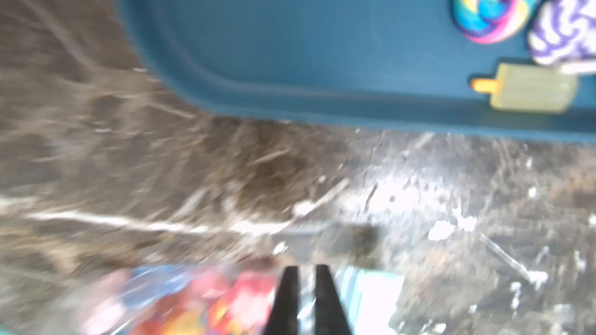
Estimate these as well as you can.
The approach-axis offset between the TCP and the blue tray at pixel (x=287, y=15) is 0.031 meters.
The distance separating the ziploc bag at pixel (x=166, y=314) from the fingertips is 0.067 meters.
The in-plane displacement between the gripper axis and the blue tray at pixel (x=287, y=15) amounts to 0.006 meters to the left and 0.084 meters up.
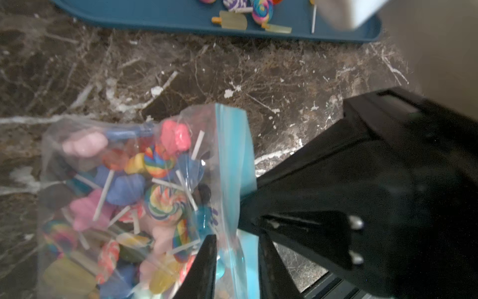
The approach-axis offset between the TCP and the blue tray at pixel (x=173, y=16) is 0.111 meters.
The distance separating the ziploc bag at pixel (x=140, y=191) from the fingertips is 0.070 meters.
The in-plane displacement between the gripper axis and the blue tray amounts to 0.053 meters to the left and 0.118 meters up.
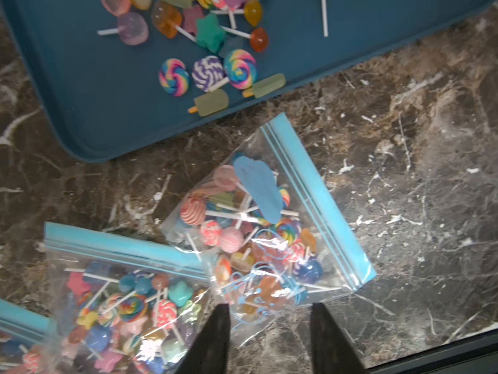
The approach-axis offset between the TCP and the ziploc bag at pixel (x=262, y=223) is 0.086 meters.
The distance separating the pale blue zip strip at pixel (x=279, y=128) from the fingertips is 0.138 meters.
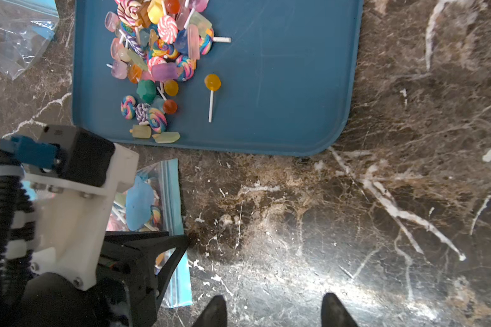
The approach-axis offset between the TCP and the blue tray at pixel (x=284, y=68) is 0.149 meters.
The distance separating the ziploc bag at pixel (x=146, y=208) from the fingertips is 0.220 meters.
